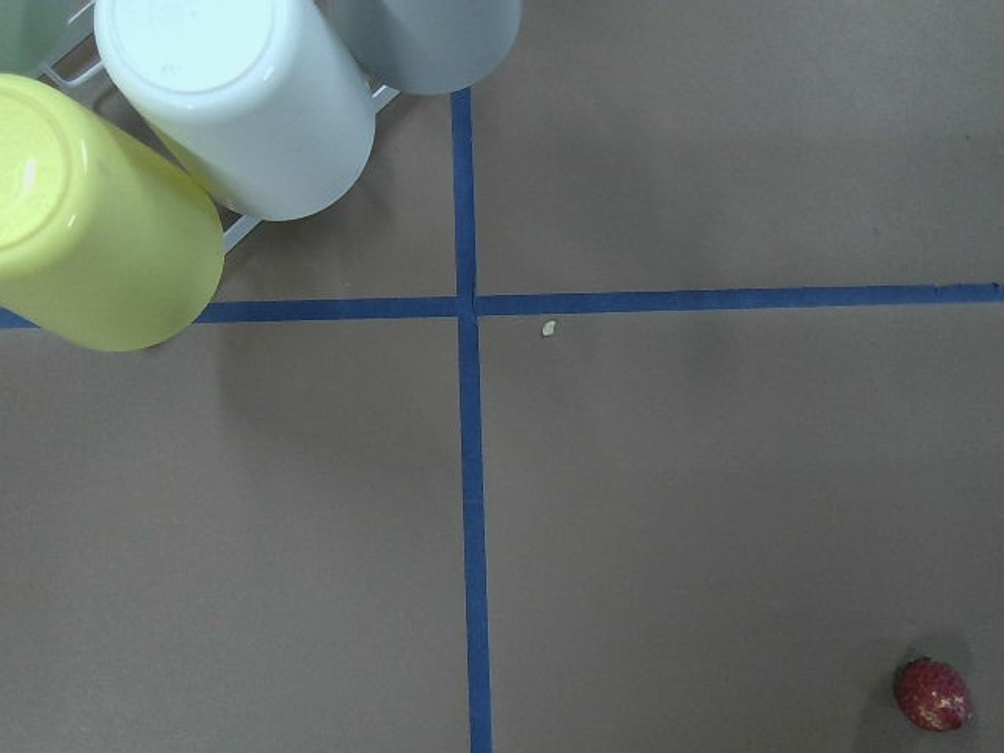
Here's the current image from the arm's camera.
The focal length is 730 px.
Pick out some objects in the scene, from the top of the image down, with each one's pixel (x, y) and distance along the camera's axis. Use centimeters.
1. white cup: [410, 46], 25.2 cm
2. white cup: [259, 101], 20.2 cm
3. yellow cup: [107, 245], 20.4 cm
4. red strawberry: [932, 695], 32.0 cm

